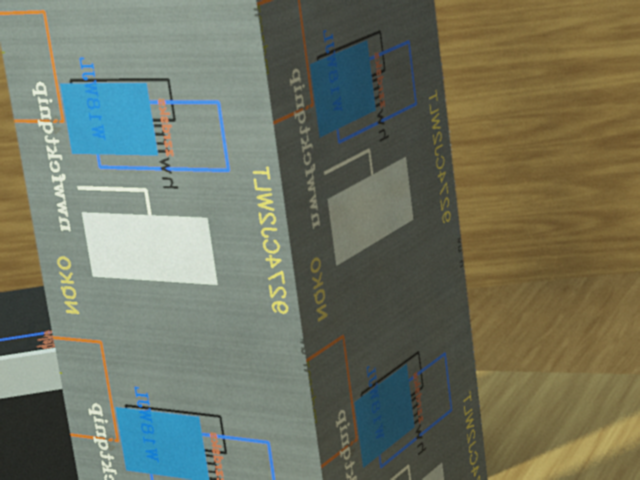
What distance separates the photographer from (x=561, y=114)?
3206 mm

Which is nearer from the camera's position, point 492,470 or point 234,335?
point 234,335

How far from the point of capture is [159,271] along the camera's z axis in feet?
1.322

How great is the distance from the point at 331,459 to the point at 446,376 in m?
0.054

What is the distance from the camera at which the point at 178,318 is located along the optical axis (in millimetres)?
404

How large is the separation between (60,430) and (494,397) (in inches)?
7.26

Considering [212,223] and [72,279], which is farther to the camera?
[72,279]

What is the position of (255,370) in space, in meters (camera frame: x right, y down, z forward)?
(-0.014, 0.029, 0.397)

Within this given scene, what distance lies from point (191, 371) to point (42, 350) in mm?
114

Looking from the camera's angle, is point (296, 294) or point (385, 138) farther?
point (385, 138)

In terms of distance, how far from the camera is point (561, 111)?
3.205m

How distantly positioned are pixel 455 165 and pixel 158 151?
9.428 feet

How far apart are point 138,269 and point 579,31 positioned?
111.19 inches

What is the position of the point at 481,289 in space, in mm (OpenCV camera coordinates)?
(296, 91, 3298)

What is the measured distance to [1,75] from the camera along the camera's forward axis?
3.277 meters

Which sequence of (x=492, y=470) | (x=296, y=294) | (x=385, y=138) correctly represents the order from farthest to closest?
(x=492, y=470) > (x=385, y=138) > (x=296, y=294)

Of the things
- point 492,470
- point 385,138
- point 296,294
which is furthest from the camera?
point 492,470

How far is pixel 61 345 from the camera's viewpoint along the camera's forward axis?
0.426 meters

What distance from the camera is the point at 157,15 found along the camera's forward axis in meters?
0.381

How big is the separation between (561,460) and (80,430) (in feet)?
0.664

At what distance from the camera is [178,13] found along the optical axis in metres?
0.378

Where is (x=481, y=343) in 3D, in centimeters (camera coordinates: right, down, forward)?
(27.1, 17.4, 302.1)

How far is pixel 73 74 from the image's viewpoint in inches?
15.70
